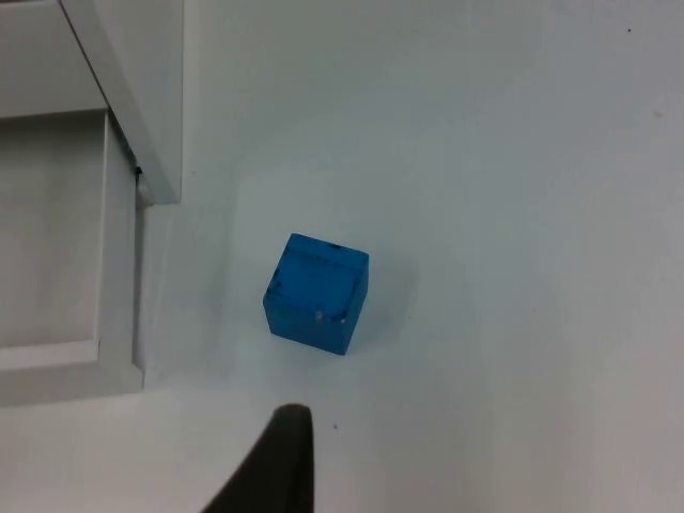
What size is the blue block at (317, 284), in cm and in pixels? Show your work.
Physical span: about 6.6 cm
Edge pixels: (300, 342), (331, 243)
Span in pixels = sqrt((331 - 300)^2 + (342 - 243)^2) = 104 px
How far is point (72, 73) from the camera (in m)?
0.36
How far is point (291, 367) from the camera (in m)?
0.41
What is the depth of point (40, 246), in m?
0.45
